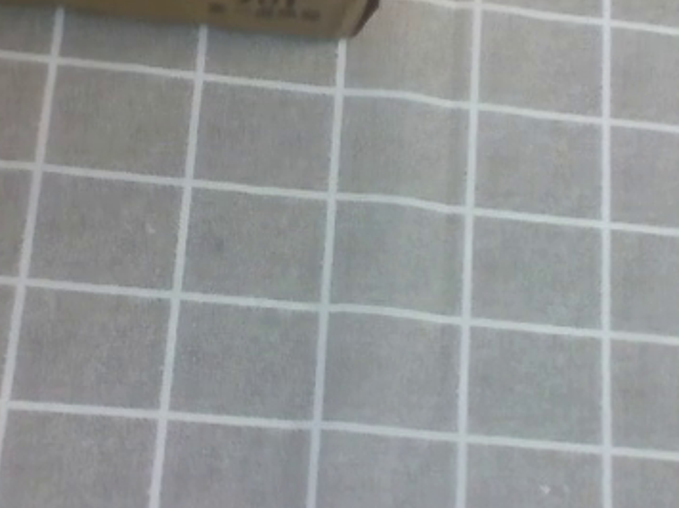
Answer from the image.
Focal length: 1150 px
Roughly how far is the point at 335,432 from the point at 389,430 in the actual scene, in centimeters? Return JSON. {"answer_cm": 1.7}
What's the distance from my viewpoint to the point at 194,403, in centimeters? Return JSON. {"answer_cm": 36.1}
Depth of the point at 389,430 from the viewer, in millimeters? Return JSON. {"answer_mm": 366}
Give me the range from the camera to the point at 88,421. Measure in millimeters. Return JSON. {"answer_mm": 356}
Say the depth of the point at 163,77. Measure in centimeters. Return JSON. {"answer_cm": 39.4}
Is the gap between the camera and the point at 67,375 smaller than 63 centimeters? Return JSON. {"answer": true}
